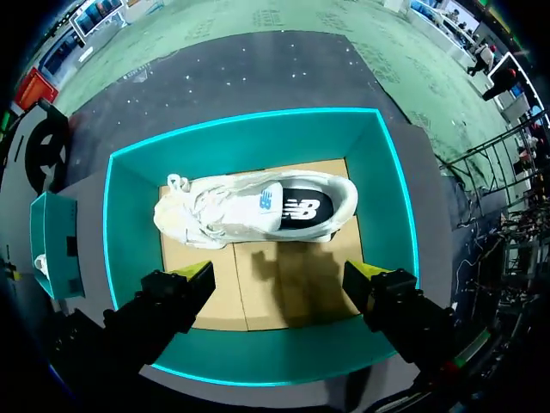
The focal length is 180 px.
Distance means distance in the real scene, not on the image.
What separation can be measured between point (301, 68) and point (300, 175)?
62.50 inches

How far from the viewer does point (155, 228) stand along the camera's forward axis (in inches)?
10.66

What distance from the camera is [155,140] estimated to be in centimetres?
17.5

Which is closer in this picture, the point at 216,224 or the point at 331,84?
the point at 216,224

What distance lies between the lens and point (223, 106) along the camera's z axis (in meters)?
1.123

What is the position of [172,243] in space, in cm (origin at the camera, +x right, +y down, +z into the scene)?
(-19.0, 8.1, 27.8)

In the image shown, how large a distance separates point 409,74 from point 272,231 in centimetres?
256.5

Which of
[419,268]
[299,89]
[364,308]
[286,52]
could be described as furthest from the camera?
[286,52]

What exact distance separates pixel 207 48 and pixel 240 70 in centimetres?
35.1

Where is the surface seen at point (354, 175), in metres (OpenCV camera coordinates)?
(0.124, -0.036, 0.282)

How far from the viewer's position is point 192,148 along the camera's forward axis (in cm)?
20.9

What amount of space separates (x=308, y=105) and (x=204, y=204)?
4.184 feet

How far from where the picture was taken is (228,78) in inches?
45.35

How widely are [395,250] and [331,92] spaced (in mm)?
1448

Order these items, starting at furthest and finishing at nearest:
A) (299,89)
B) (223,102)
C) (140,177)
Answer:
(299,89)
(223,102)
(140,177)

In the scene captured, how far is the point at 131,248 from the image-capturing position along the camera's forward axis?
0.195m

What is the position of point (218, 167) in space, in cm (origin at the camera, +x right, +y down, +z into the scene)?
(-9.4, -4.8, 27.3)

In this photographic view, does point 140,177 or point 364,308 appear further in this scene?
point 140,177

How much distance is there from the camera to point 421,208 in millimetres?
298

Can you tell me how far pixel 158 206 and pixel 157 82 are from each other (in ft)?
3.855

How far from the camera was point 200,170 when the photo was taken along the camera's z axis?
0.274m

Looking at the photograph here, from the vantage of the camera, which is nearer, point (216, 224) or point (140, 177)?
point (216, 224)

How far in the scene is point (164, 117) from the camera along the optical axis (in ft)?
2.737
